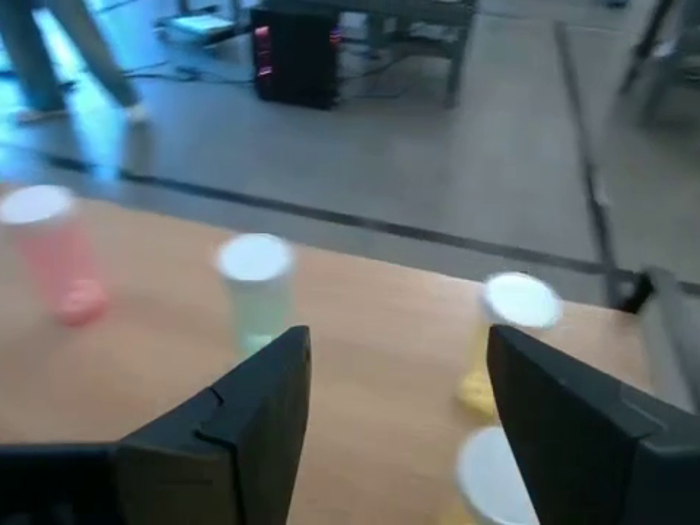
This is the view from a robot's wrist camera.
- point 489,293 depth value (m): 0.16
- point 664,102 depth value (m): 2.98
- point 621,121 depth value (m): 2.84
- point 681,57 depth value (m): 2.46
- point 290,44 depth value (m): 2.55
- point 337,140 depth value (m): 2.47
